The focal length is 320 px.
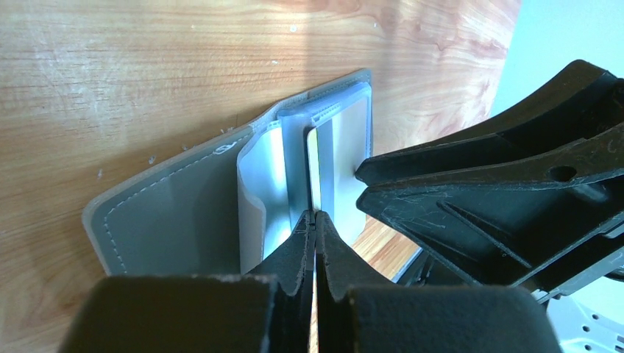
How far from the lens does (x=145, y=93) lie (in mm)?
91

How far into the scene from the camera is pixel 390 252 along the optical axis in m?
0.33

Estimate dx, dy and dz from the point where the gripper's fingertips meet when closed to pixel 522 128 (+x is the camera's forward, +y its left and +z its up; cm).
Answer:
(0.2, -10.0, 4.2)

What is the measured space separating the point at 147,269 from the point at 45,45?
0.07 meters

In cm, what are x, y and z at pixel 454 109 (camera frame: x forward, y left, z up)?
(36.5, -15.7, 8.0)

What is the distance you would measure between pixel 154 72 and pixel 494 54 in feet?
1.61

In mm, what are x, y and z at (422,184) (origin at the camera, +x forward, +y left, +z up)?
(138, -45, -2)

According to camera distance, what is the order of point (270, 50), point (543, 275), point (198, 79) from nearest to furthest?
point (198, 79), point (270, 50), point (543, 275)

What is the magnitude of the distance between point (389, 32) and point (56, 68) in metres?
0.17

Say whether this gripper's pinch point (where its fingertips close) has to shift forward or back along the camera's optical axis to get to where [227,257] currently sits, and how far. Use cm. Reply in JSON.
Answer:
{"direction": "back", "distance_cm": 1.9}

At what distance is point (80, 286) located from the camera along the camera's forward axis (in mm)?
92

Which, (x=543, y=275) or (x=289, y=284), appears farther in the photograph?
(x=543, y=275)

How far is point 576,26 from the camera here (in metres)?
0.51

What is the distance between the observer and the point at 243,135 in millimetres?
122

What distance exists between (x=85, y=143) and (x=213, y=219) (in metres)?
0.05

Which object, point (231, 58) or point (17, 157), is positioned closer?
point (17, 157)

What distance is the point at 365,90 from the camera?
163mm

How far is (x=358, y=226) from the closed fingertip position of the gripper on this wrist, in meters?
0.05

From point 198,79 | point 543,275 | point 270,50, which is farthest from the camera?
point 543,275

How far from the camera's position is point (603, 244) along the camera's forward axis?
0.430ft

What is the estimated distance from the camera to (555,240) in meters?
0.13

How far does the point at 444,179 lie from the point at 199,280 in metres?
0.12

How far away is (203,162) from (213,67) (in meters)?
0.03

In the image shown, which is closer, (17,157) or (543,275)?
(17,157)

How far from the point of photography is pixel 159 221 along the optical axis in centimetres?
10.3

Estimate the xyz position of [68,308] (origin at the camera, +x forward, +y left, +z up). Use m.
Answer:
(0.091, 0.073, -0.037)

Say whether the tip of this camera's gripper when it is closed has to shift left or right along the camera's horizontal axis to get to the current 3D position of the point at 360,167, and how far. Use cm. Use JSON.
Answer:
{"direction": "right", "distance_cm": 2.5}
